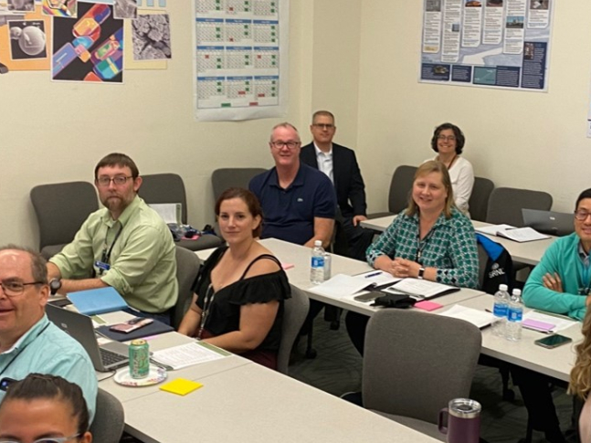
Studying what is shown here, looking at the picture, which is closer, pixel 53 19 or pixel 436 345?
pixel 436 345

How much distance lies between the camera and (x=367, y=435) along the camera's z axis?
2.68 metres

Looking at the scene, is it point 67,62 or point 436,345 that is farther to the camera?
point 67,62

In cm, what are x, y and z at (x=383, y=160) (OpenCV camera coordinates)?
(75, -52, 746)

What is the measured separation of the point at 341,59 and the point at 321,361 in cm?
305

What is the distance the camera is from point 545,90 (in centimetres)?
621

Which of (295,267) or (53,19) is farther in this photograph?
(53,19)

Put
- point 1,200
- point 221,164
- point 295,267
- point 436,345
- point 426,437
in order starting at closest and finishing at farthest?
1. point 426,437
2. point 436,345
3. point 295,267
4. point 1,200
5. point 221,164

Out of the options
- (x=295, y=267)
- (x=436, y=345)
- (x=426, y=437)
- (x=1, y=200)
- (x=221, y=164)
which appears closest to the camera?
(x=426, y=437)

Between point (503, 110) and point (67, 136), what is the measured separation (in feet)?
10.3

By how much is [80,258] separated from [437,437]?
2173 mm

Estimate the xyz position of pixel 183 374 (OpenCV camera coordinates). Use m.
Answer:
(-0.39, 0.54, 3.17)

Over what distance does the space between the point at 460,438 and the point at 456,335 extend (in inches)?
32.2

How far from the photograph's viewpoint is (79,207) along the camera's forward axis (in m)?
6.04

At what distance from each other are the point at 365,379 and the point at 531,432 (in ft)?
3.73

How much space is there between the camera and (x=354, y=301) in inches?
159

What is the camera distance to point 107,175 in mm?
4253

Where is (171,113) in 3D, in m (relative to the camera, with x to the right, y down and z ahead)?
(-0.91, -0.79, 6.57)

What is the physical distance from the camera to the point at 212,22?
6.64m

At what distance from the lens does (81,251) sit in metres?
4.47

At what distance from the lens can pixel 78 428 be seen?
69.9 inches

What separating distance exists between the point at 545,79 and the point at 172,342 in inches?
150

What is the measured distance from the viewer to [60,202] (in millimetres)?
5976
